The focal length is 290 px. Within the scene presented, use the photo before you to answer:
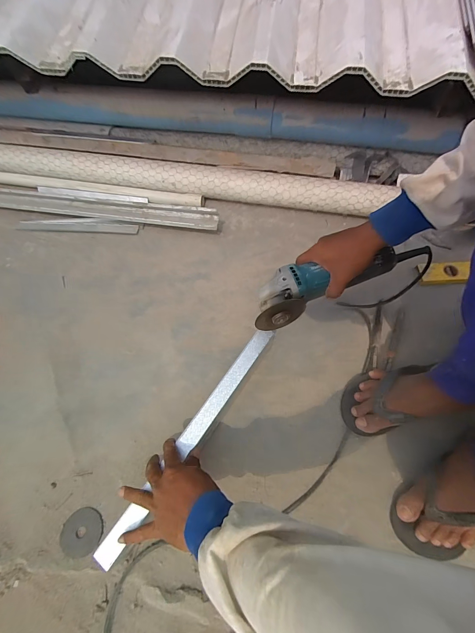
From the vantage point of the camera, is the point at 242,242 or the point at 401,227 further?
the point at 242,242

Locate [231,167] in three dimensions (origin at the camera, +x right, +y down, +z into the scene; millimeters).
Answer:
(-16, -381, 736)

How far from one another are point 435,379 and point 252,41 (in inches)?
25.45

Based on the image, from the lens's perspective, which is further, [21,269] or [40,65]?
[21,269]

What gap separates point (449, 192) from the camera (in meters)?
0.347

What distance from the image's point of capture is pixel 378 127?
68.8 cm

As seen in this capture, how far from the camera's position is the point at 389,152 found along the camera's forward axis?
0.740 m

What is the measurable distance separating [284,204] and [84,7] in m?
0.558

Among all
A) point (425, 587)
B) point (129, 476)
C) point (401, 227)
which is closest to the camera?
point (425, 587)

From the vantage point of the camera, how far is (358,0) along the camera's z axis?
0.525 m

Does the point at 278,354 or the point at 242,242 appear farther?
the point at 242,242

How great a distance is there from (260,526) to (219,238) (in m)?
0.612

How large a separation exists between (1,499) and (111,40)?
82.0 cm

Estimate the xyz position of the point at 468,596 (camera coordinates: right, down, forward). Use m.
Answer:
(0.143, 0.173, 0.178)

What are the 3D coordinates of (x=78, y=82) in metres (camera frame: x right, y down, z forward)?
(-0.395, -0.581, 0.714)

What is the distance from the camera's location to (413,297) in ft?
2.132

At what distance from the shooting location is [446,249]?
0.692 m

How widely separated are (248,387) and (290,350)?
12.0cm

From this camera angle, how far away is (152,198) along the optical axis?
0.773 meters

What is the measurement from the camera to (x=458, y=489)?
0.445 metres

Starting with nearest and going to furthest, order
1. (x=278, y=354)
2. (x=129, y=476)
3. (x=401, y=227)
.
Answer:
(x=401, y=227) → (x=129, y=476) → (x=278, y=354)

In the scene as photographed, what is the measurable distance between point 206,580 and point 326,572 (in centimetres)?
11.6

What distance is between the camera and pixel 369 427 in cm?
50.1
